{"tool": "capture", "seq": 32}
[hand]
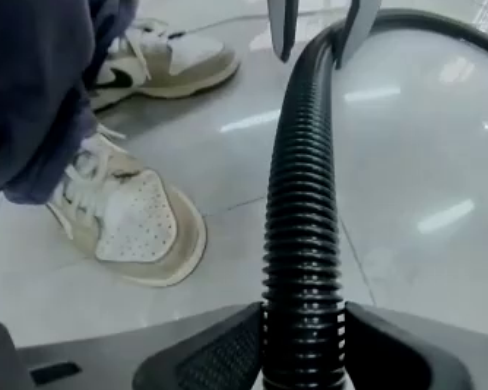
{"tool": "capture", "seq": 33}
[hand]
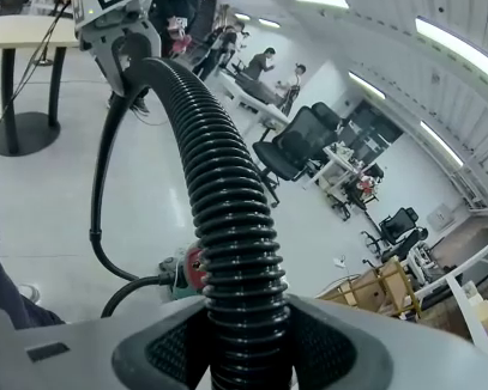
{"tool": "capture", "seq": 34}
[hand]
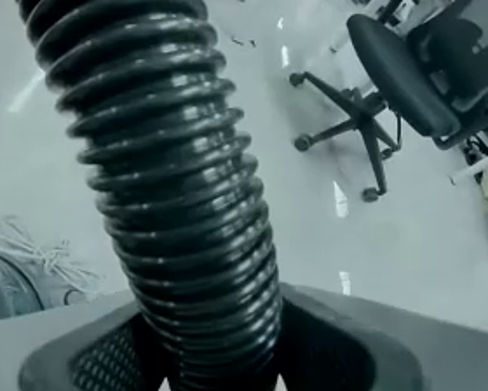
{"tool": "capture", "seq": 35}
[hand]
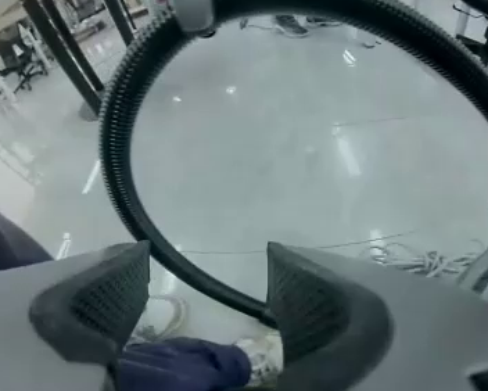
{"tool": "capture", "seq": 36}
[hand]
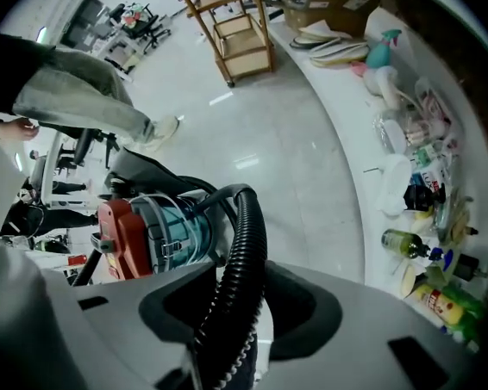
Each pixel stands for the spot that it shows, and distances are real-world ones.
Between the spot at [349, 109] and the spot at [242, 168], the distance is 47.1 centimeters.
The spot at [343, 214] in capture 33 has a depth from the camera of 340.7 centimeters.
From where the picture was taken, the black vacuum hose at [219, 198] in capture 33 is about 9.2 centimeters away.
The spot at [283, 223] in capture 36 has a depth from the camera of 52.0 centimeters.
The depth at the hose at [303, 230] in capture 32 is 9.3 centimeters.
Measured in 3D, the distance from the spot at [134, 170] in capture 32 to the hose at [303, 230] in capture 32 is 15.5 centimeters.
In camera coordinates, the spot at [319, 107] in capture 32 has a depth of 11.5 centimeters.
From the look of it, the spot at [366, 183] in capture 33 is 303.9 centimeters from the camera.
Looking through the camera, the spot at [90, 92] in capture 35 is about 82.1 centimeters away.
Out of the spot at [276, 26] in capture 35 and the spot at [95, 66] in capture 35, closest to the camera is the spot at [276, 26] in capture 35.
